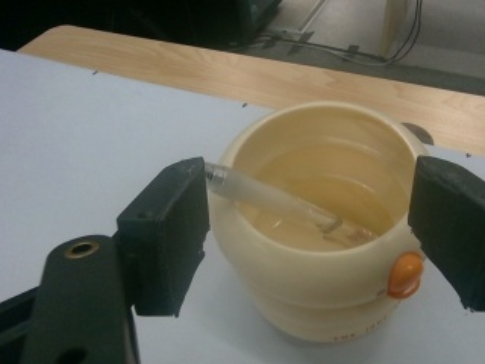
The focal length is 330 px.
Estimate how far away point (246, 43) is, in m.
1.543
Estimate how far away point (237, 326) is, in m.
0.200
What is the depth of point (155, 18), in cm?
139.7
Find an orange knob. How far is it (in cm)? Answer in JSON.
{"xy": [405, 275], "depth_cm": 11.8}
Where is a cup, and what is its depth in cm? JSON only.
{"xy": [320, 279], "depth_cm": 12.0}
